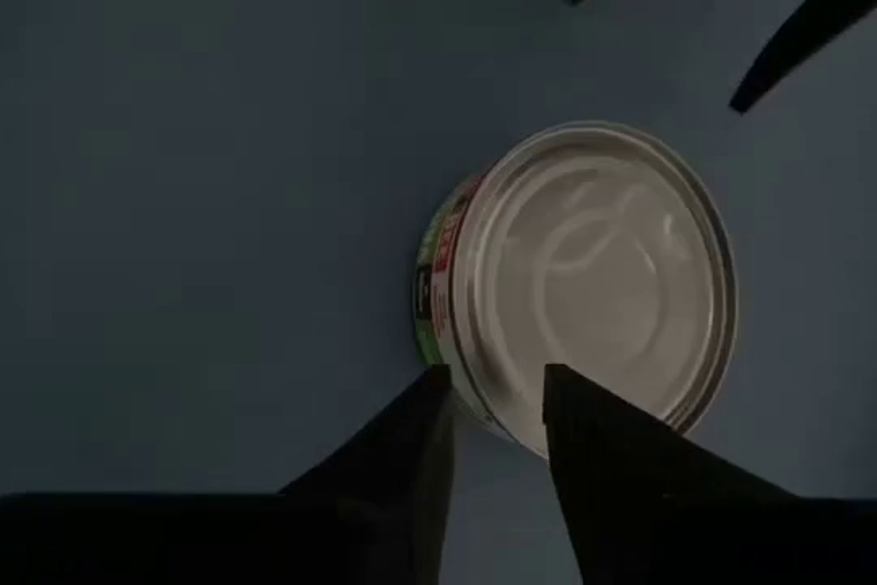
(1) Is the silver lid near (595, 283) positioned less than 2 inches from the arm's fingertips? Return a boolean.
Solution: True
